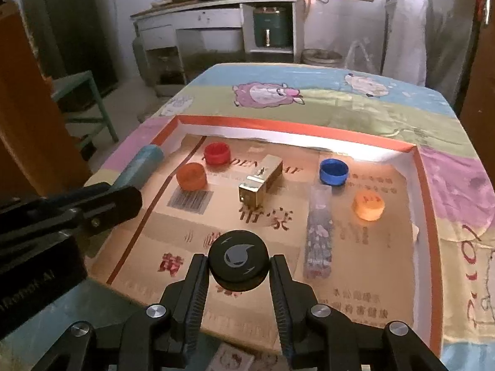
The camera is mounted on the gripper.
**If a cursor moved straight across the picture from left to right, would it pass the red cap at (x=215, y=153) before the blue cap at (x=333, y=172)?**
yes

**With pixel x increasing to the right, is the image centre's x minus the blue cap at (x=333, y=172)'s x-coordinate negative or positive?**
negative

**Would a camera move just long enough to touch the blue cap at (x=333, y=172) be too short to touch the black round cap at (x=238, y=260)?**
no

